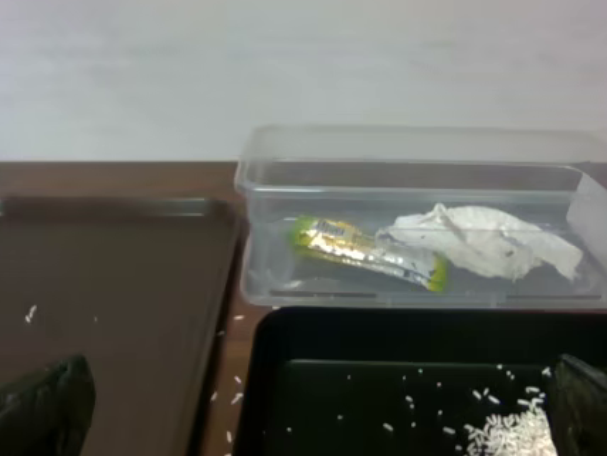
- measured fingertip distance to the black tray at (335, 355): 9 in
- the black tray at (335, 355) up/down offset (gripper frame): 6 in down
